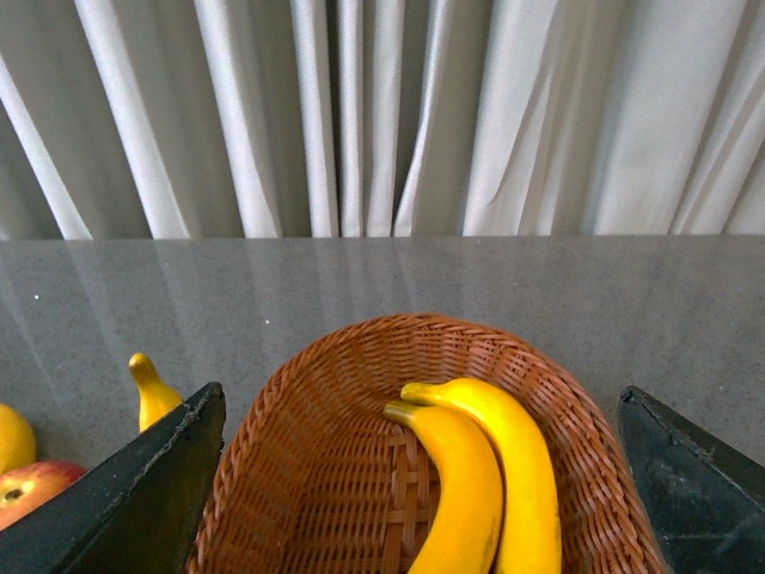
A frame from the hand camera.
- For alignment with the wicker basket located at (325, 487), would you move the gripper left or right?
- Hmm, left.
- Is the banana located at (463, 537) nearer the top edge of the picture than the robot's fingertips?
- No.
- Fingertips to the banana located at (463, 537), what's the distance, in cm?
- Looks like 19.5cm.
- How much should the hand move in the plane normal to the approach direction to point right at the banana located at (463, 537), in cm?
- It's 3.6cm to the right and 17.4cm down.
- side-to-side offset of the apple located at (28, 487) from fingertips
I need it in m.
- 0.217m to the left, roughly.
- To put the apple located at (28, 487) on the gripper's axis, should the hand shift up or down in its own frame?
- It's down.
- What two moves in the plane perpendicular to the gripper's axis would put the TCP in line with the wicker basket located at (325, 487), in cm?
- Move 4.8cm to the left and 21.6cm down.
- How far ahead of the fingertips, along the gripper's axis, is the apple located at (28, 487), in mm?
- Close to 106mm.
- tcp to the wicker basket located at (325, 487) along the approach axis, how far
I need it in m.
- 0.144m ahead.
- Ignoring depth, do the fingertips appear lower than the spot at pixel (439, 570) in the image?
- No.
